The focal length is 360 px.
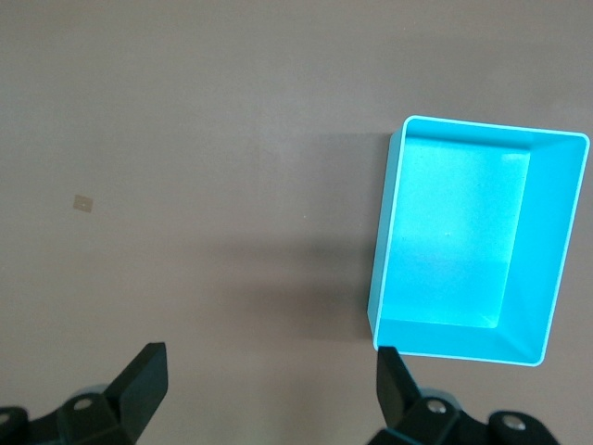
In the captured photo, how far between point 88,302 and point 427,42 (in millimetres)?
664

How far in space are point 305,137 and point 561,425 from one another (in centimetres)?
64.1

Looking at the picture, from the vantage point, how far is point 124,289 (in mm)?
576

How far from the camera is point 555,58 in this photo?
52.2 cm

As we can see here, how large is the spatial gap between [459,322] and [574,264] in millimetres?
199

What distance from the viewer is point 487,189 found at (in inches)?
21.66

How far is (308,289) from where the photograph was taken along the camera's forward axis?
1.885 feet

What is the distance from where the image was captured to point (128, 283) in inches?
22.63

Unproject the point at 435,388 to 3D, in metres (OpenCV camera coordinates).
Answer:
(0.226, 0.274, 0.591)

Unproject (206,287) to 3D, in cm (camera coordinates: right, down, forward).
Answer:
(-14.9, 10.3, 57.5)

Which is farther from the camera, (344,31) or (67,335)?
(67,335)

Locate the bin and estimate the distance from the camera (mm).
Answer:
(462, 231), 560 mm

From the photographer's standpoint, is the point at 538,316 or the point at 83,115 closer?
the point at 538,316

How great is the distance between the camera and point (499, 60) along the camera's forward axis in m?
0.523

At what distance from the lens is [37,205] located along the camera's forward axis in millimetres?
558

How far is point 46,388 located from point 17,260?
0.224 metres

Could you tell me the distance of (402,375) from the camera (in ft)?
0.400

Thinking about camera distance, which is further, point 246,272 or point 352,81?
point 246,272
